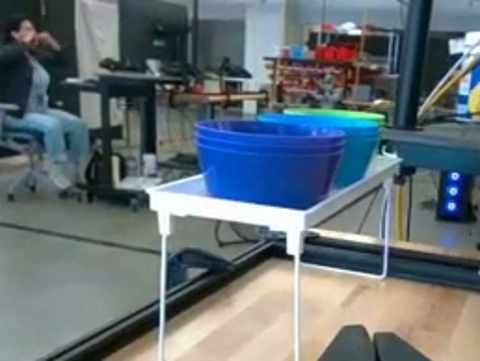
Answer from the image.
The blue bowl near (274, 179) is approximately 41 mm in width.
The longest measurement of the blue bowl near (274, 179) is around 106 mm.
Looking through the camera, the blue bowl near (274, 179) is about 473 mm away.
